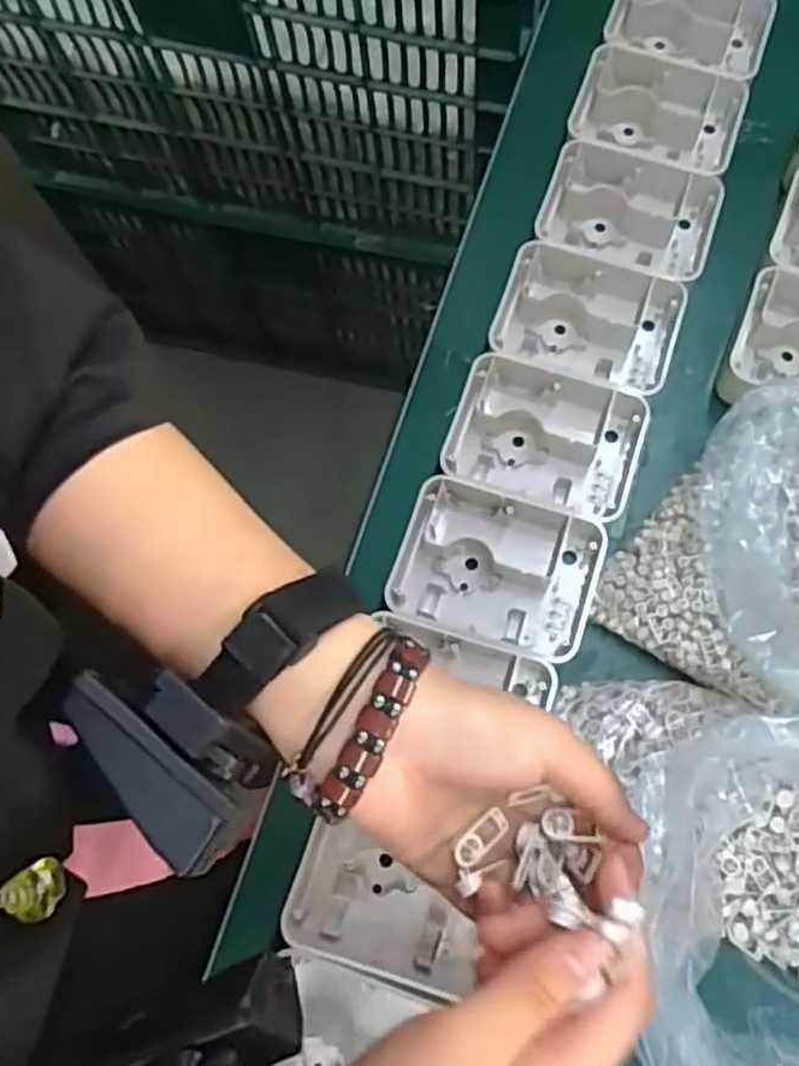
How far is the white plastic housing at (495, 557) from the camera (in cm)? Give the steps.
Edge pixels: (402, 542), (592, 602)
Real size ≈ 13.4 cm
Size in the image = √((592 − 402)² + (602 − 542)²) = 199 px
Focal length ≈ 790 px
Distance from the camera = focal length × real size / size in the image = 790 × 13.4 / 199 = 53.2 cm
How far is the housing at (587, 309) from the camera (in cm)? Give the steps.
Edge pixels: (503, 292), (674, 343)
Real size ≈ 13.2 cm
Size in the image = √((674 − 503)² + (343 − 292)²) = 178 px
Distance from the camera = focal length × real size / size in the image = 790 × 13.2 / 178 = 58.6 cm
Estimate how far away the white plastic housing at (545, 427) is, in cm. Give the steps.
Edge pixels: (456, 410), (637, 466)
Real size ≈ 13.5 cm
Size in the image = √((637 − 456)² + (466 − 410)²) = 189 px
Distance from the camera = focal length × real size / size in the image = 790 × 13.5 / 189 = 56.4 cm
